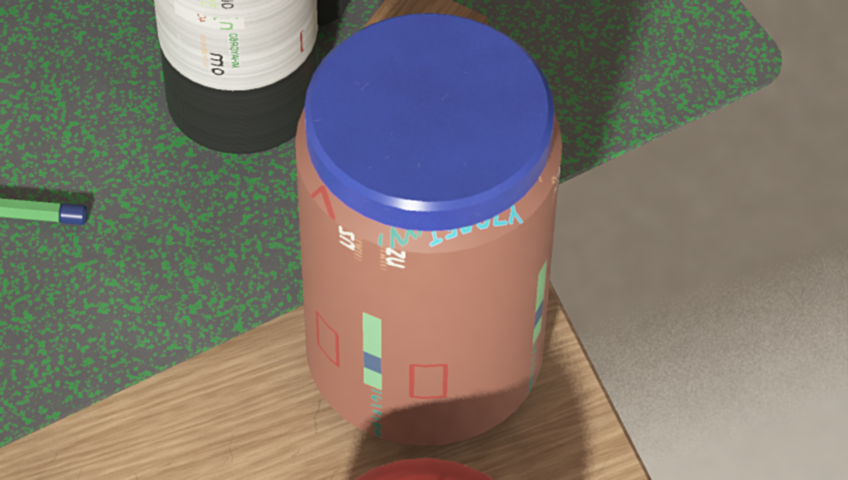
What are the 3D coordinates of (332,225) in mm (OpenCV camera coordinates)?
(-29, -5, 812)

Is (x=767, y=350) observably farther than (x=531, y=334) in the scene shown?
Yes

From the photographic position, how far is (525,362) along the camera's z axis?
88.9cm

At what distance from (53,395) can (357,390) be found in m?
0.116

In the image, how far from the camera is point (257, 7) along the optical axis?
911 millimetres

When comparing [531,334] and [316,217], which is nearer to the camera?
[316,217]

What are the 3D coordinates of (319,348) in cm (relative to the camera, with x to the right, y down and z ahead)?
(-3.6, 3.8, 88.7)

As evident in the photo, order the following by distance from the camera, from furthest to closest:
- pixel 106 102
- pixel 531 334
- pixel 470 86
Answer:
pixel 106 102, pixel 531 334, pixel 470 86

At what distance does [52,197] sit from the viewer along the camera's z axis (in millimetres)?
968

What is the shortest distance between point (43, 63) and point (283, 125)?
104 mm

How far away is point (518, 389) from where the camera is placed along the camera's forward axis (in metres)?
0.899

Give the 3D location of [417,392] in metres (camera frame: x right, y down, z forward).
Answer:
(-0.002, 0.052, 0.871)

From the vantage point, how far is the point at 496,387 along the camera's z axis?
2.898 feet

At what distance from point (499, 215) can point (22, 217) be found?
23.2 cm

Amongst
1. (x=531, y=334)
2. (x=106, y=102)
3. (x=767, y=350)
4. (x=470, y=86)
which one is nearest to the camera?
(x=470, y=86)

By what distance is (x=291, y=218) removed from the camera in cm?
96.3

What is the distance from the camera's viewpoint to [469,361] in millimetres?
859

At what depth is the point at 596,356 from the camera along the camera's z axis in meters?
1.951

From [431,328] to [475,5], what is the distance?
0.224 metres

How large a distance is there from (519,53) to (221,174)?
19.0 cm

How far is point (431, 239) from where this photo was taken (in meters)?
0.801

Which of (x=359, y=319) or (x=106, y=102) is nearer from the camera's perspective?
(x=359, y=319)

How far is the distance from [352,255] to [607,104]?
0.693 feet
